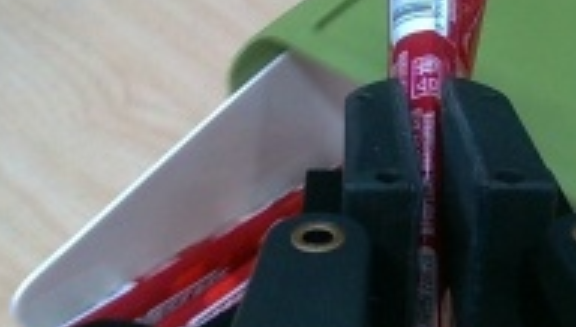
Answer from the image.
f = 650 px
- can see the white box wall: yep
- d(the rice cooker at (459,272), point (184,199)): not in the image
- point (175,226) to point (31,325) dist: 5.0 cm
